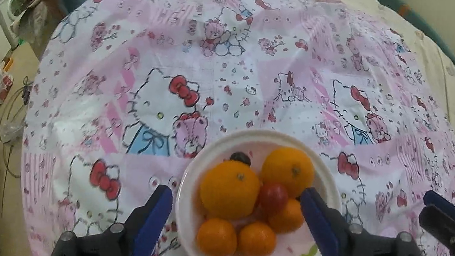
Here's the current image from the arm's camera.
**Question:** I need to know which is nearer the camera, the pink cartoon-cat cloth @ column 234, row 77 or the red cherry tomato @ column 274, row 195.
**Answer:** It looks like the red cherry tomato is nearer.

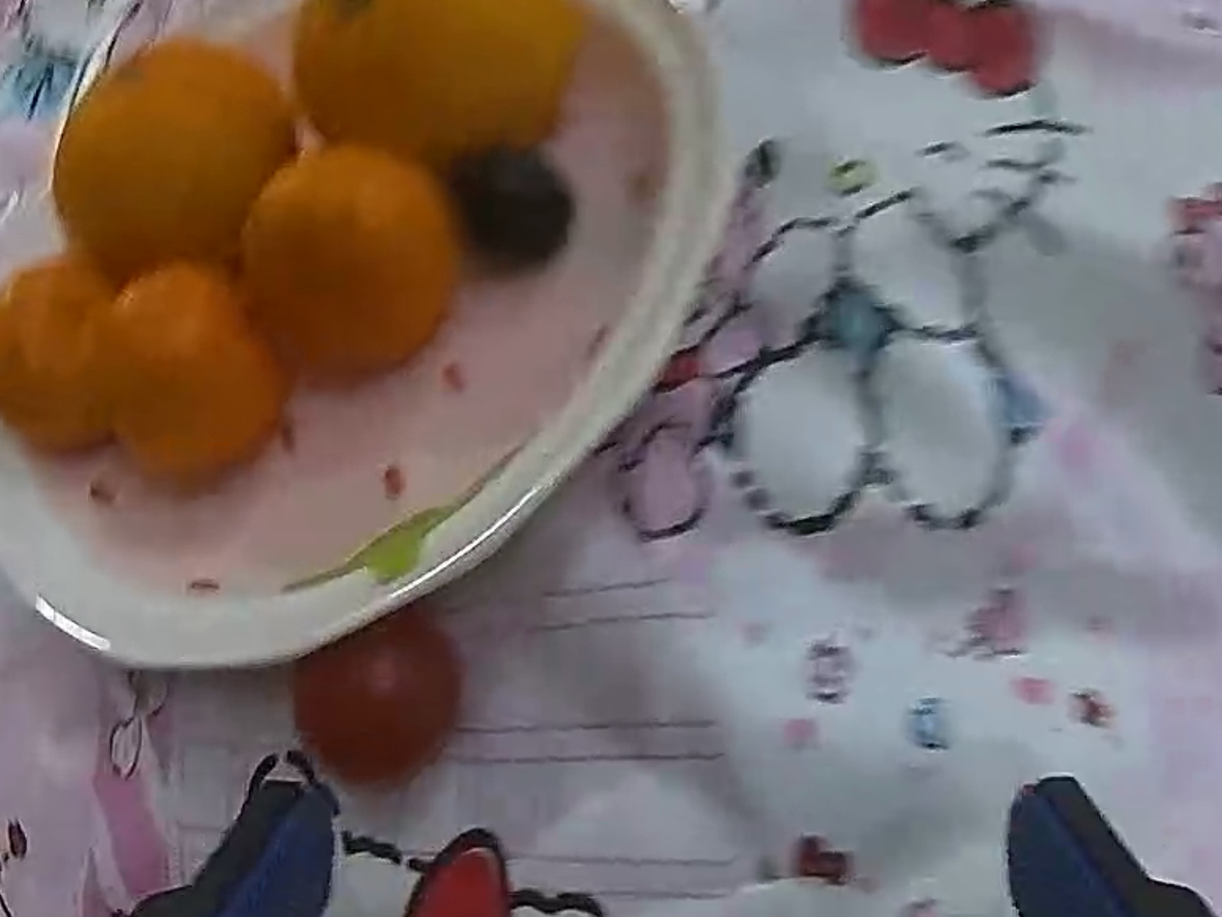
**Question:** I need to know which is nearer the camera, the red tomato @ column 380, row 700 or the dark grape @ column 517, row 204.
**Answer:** It looks like the red tomato is nearer.

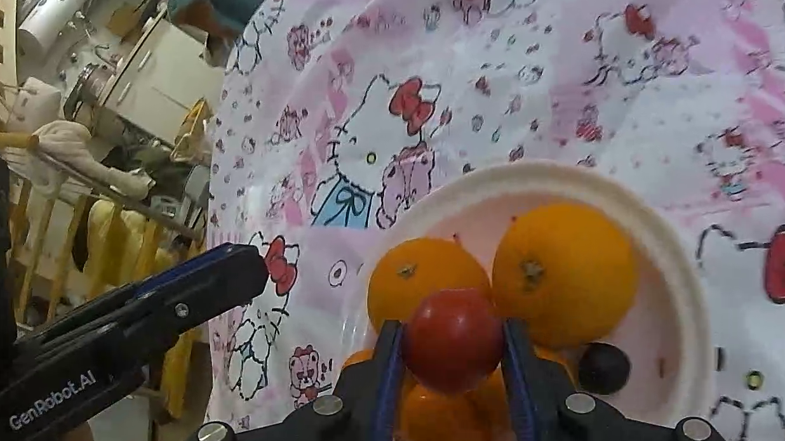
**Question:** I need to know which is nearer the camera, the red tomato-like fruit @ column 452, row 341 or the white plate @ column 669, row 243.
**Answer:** It looks like the red tomato-like fruit is nearer.

